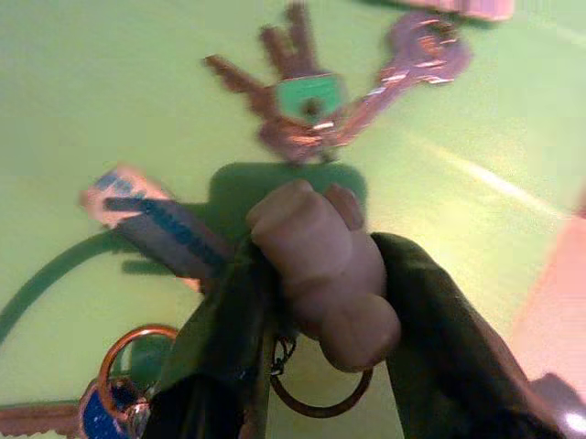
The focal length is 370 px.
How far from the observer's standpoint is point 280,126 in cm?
12.0

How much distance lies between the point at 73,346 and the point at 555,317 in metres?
0.144

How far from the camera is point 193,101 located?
0.411 feet

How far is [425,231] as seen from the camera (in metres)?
0.115

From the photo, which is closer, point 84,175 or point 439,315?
point 439,315

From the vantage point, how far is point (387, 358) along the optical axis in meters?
0.076

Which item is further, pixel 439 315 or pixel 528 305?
pixel 528 305

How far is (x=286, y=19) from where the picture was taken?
128 millimetres

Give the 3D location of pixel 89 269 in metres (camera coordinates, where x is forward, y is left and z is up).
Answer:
(0.113, 0.063, -0.015)

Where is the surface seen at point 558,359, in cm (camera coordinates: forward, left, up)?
(11.1, -7.9, -4.2)

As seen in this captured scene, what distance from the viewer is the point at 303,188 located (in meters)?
0.085

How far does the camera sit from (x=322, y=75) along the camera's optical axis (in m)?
0.122

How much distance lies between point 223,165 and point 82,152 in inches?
1.89

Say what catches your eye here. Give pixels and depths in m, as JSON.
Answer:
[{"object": "keys", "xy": [311, 101], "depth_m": 0.120}]

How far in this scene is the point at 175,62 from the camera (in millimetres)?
130

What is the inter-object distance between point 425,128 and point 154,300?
99 mm

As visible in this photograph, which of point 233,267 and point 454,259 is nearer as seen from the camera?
point 233,267

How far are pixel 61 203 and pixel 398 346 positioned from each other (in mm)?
109
